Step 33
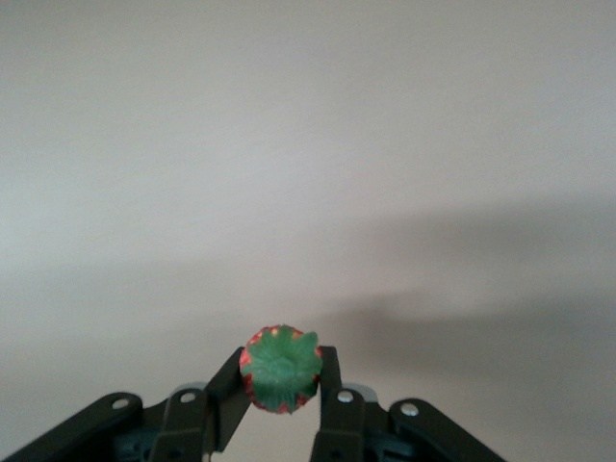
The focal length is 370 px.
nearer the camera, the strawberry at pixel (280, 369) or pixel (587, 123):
the strawberry at pixel (280, 369)
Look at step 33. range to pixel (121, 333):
25.8 centimeters
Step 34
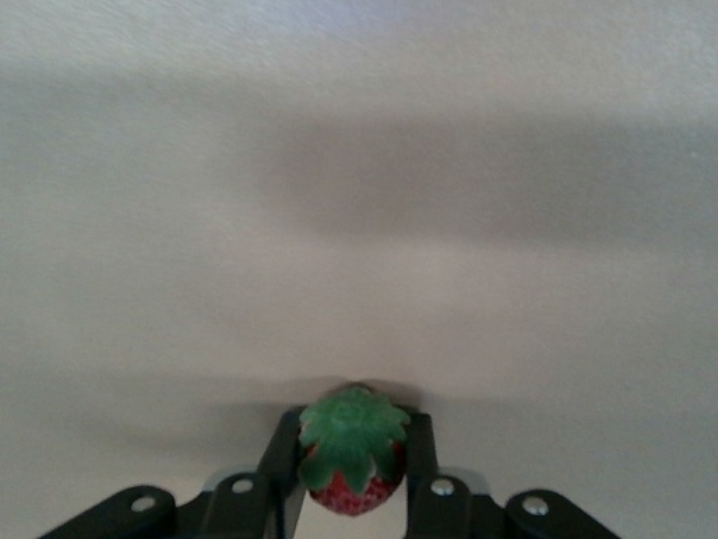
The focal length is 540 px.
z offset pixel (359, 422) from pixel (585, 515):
3.7 centimeters
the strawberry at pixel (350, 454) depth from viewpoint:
13.9 centimeters
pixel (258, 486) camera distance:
12.0 centimeters
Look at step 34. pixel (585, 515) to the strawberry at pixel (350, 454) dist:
5.8 centimeters
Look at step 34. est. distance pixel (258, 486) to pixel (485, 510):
4.9 centimeters
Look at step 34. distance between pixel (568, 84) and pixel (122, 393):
14.7 centimeters
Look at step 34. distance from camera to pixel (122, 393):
16.0 centimeters
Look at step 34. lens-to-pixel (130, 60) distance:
13.0 centimeters
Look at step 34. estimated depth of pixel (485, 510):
11.7 centimeters
